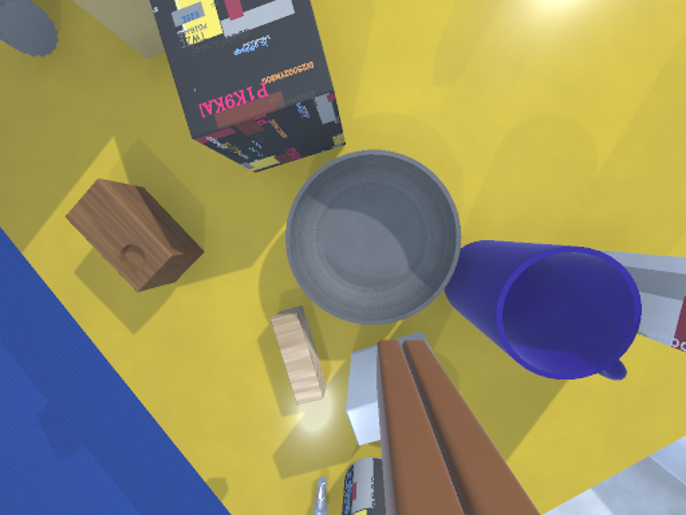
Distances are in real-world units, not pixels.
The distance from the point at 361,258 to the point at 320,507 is 23.0 cm.
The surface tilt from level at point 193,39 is 0 deg.
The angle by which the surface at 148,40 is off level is 90 deg.
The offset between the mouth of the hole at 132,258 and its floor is 0.5 cm.
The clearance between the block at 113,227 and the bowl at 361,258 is 8.5 cm.
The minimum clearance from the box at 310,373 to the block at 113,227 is 8.5 cm.
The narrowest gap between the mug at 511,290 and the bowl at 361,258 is 0.6 cm.
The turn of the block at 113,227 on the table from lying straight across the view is 47 deg.
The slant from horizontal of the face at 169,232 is 90 deg.
